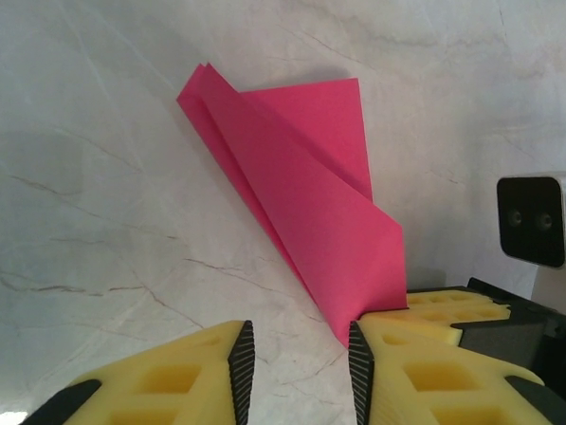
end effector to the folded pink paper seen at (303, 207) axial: 5.7 cm.
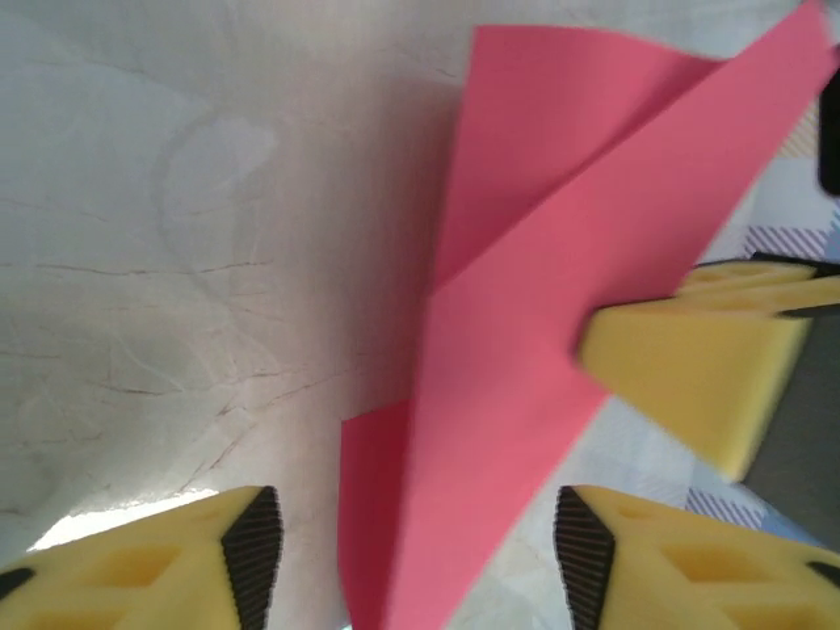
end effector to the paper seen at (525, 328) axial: 3.7 cm.
